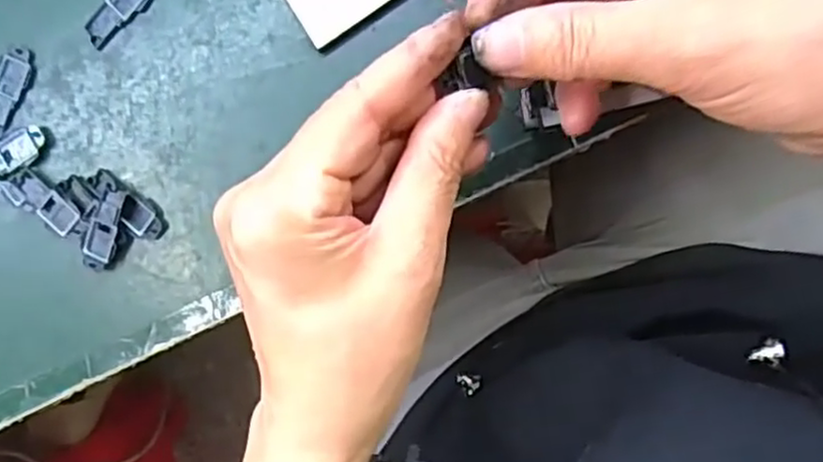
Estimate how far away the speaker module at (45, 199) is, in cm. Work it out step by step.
Opposite edges: (15, 176), (77, 228)
Real span ≈ 3.6 cm
Span in the image = √((77 - 15)² + (228 - 176)²) = 81 px
Focal length ≈ 710 px
Distance from the camera = focal length × real span / span in the image = 710 × 3.6 / 81 = 31.6 cm
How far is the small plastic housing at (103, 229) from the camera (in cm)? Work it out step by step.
Opposite edges: (109, 190), (95, 269)
Real span ≈ 3.6 cm
Span in the image = √((109 - 95)² + (269 - 190)²) = 80 px
Distance from the camera = focal length × real span / span in the image = 710 × 3.6 / 80 = 31.9 cm
